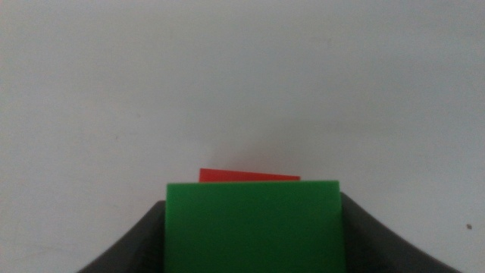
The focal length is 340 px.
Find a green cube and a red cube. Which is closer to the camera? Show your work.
Green cube: pixel (252, 226), depth ≈ 10.0 cm
Red cube: pixel (248, 176), depth ≈ 21.3 cm
Comparison: 10.0 < 21.3
Answer: green cube
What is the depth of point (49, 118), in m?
0.224
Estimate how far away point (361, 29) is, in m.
0.252
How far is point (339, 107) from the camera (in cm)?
23.4
